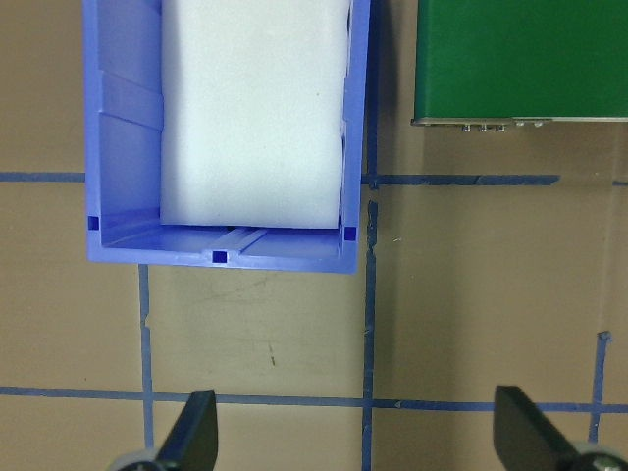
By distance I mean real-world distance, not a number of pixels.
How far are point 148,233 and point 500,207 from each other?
0.335 metres

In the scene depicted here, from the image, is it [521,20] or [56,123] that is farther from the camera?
[56,123]

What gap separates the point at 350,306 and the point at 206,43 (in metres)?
0.288

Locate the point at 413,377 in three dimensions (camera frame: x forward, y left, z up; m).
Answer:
(0.474, -0.100, -0.148)

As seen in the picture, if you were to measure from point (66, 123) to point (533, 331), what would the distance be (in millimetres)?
520

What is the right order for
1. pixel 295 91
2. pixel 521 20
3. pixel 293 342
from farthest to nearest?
pixel 293 342 → pixel 295 91 → pixel 521 20

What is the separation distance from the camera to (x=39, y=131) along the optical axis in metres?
0.465

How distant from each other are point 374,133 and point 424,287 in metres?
0.161

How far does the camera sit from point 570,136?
433mm

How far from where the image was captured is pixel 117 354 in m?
0.492

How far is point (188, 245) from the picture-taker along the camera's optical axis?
367mm

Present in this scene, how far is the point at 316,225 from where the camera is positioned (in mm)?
434

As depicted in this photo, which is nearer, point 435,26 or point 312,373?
point 435,26

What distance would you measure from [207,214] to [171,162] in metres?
0.059

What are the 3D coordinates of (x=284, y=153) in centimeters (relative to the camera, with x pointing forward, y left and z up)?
(42.4, 3.2, 7.7)

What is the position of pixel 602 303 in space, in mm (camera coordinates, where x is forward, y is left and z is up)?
(452, -284, -68)

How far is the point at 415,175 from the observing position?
44.7cm

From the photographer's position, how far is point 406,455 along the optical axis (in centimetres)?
48.6

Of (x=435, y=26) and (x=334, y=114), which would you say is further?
(x=334, y=114)

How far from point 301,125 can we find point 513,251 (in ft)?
0.795

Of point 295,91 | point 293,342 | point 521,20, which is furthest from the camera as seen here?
point 293,342

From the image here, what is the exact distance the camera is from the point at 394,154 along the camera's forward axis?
1.460ft

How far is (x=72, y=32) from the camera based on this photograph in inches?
17.71
